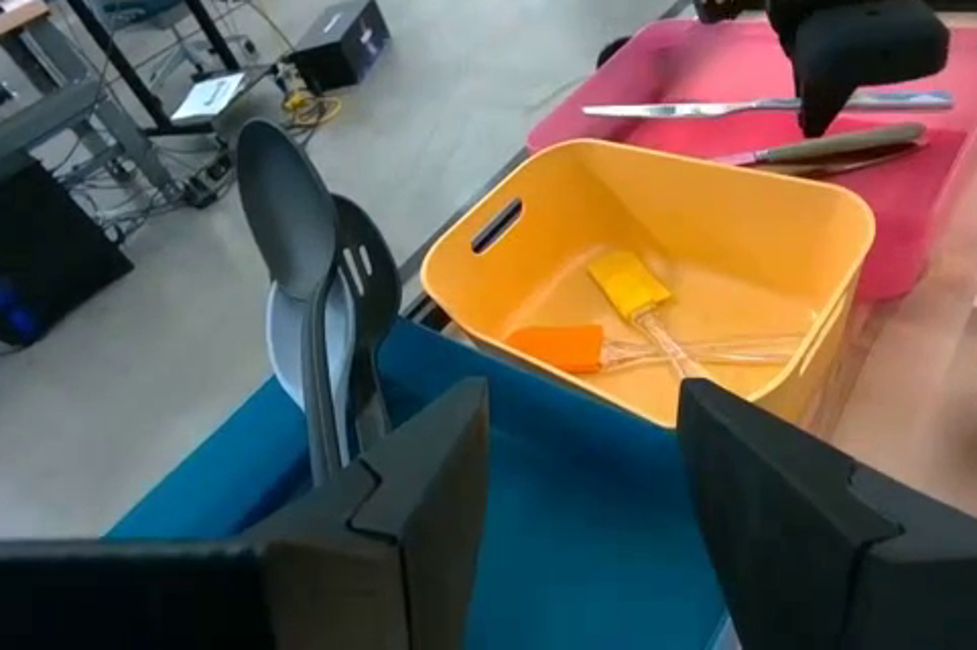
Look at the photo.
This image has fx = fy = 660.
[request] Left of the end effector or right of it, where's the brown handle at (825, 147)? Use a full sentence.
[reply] To reach the brown handle at (825, 147), the hand has to go right.
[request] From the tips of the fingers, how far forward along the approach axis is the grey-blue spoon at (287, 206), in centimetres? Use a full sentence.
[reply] Along where the gripper points, the separation between its tips and the grey-blue spoon at (287, 206) is 23.6 centimetres.
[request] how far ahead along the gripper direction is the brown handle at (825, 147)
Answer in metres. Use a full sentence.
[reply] Ignoring sideways offset, the brown handle at (825, 147) is ahead of the fingertips along the approach axis by 0.349 metres.
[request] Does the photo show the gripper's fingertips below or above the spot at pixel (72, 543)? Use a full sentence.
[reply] In the photo, the gripper's fingertips are above the spot at pixel (72, 543).
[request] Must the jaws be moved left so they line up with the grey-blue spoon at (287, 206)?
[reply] yes
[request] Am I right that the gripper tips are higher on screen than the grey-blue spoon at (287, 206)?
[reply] No.
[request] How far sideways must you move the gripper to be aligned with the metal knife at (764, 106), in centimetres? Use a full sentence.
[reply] The horizontal offset in the image from the tool tip to the metal knife at (764, 106) is 15.8 centimetres right.
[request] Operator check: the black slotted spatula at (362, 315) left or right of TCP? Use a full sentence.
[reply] With respect to the fingers, the black slotted spatula at (362, 315) is located on the left.
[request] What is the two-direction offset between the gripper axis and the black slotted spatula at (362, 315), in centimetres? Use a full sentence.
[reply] To line the gripper up with the black slotted spatula at (362, 315) in its own frame, it should move 9.5 centimetres left and 7.3 centimetres down.
